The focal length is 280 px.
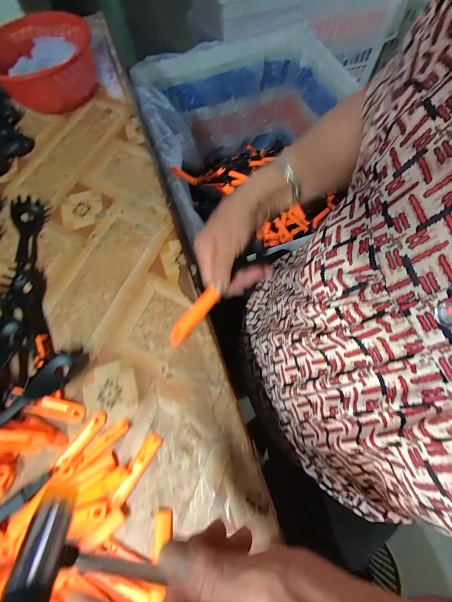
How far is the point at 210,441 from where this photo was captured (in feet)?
0.921

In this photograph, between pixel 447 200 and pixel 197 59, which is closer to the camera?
pixel 447 200

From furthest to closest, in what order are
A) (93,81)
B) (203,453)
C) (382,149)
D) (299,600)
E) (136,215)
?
(93,81)
(136,215)
(203,453)
(382,149)
(299,600)

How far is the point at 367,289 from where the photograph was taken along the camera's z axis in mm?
185

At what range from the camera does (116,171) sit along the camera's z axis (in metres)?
0.412

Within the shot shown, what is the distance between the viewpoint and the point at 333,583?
15.3 cm

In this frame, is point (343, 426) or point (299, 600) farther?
point (343, 426)

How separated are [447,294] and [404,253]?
0.109 feet

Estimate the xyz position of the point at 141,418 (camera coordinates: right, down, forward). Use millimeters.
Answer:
(-87, 119, 291)

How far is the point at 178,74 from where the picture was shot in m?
0.950

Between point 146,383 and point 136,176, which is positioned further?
point 136,176

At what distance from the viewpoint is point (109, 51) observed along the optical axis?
525 mm

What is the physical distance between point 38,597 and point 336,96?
1.342 m

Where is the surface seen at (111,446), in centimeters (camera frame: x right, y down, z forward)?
(-11.3, 14.1, 28.0)

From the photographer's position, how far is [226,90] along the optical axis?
1020mm

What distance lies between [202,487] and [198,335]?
0.144 meters

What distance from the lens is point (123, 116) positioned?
18.07 inches

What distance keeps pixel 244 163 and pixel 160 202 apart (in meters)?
0.574

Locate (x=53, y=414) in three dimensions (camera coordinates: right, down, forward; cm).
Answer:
(-17.5, 11.4, 28.8)

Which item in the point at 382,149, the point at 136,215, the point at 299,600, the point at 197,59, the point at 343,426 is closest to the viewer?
the point at 299,600

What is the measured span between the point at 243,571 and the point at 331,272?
0.186 meters

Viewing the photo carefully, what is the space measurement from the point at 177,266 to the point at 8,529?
29.7 centimetres

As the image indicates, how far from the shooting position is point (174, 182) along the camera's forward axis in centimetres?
67.0
